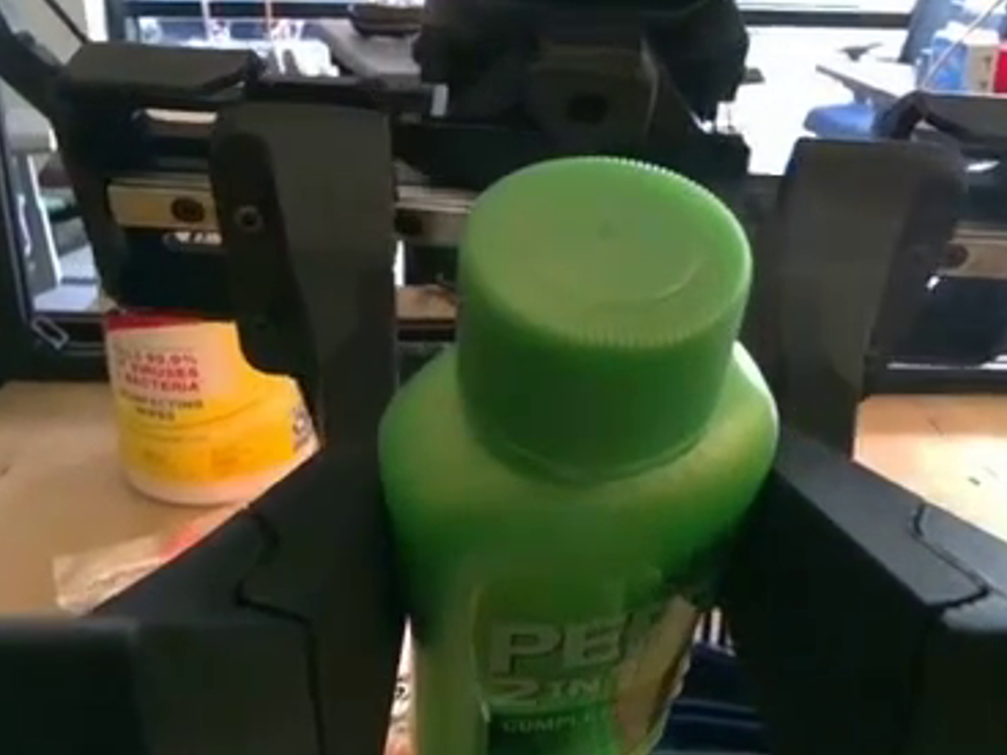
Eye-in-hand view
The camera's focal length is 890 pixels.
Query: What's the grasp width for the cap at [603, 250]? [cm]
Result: 2.1 centimetres.
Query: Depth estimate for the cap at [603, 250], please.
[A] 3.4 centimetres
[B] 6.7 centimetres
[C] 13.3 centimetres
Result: [B] 6.7 centimetres
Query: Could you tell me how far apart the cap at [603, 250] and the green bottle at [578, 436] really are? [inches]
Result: 0.6 inches.
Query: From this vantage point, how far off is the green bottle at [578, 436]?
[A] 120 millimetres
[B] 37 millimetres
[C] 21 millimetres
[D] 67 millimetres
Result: [D] 67 millimetres
